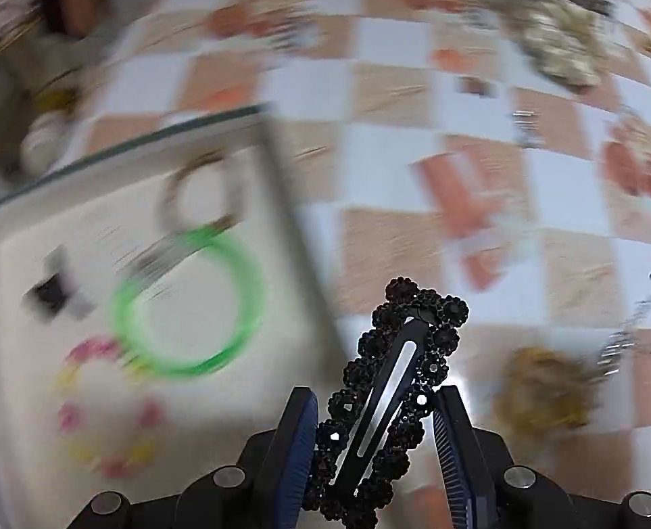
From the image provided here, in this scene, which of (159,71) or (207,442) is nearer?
(207,442)

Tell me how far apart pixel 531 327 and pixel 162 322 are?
16.5cm

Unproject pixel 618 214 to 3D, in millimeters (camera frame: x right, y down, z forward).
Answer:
(159, -30, 187)

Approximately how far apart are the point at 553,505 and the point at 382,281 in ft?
0.425

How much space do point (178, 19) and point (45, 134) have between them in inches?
4.74

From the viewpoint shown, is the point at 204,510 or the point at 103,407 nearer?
the point at 204,510

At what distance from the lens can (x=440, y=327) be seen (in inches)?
4.63

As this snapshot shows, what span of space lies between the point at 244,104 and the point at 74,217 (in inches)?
4.36

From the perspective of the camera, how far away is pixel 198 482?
7.3cm

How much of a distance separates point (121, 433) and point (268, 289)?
9.4 centimetres

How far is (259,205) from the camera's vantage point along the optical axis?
19.7 centimetres

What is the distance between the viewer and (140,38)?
247mm

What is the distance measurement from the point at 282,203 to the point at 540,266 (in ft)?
0.415

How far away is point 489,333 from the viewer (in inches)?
6.73

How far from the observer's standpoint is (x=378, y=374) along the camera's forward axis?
0.111m

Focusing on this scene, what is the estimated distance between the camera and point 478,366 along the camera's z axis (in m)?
0.166

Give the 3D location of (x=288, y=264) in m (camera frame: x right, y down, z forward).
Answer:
(-0.017, 0.000, 0.186)

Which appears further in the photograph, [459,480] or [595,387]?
[595,387]

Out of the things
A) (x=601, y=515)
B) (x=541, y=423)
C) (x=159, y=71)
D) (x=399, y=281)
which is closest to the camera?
(x=601, y=515)

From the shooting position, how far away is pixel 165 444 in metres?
0.157

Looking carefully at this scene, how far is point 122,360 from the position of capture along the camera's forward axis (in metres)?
0.169

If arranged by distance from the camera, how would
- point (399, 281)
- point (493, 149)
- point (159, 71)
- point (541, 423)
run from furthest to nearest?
1. point (159, 71)
2. point (493, 149)
3. point (541, 423)
4. point (399, 281)

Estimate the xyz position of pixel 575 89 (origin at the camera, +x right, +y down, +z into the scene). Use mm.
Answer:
(156, -117, 217)
